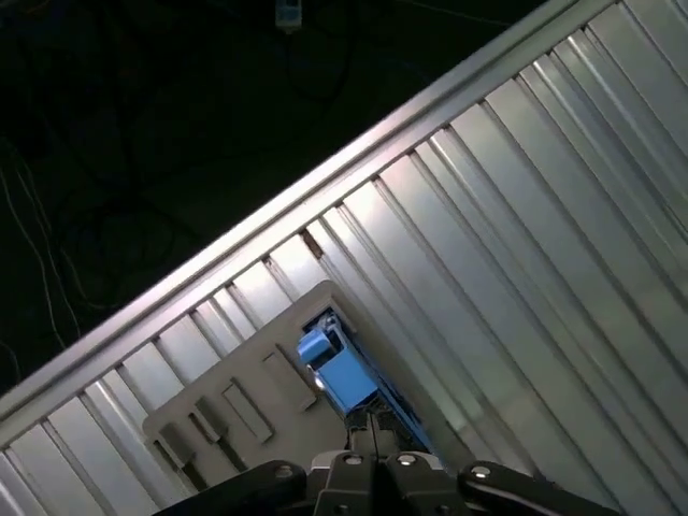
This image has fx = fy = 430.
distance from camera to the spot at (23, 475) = 14.3 inches
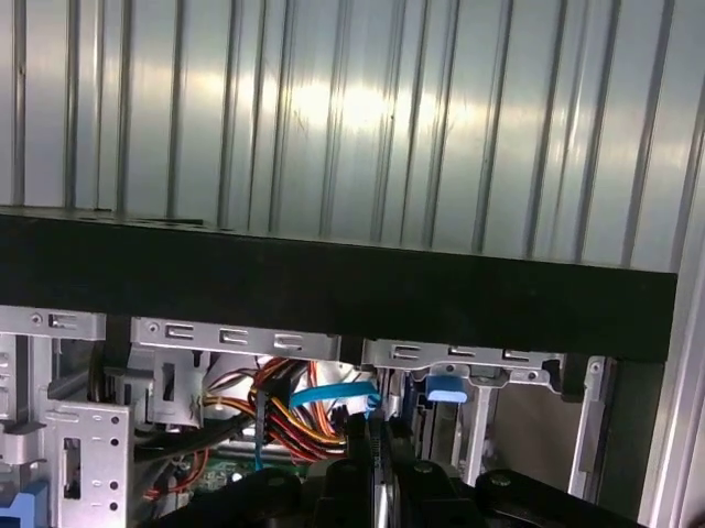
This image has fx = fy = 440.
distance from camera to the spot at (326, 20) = 12.7 inches
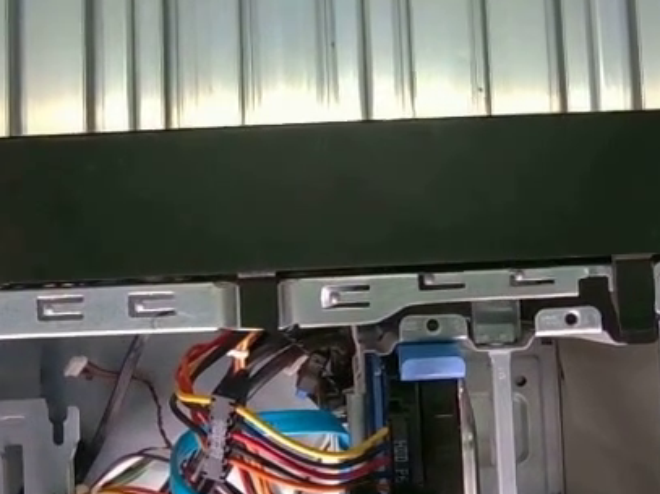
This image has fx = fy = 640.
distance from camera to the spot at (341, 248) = 6.0 inches
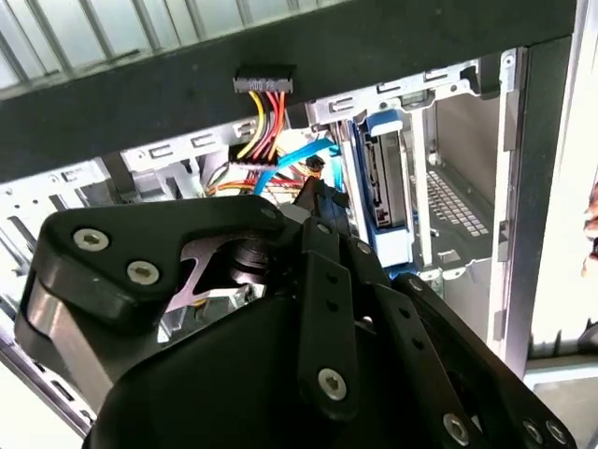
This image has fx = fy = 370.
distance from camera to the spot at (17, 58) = 12.1 inches
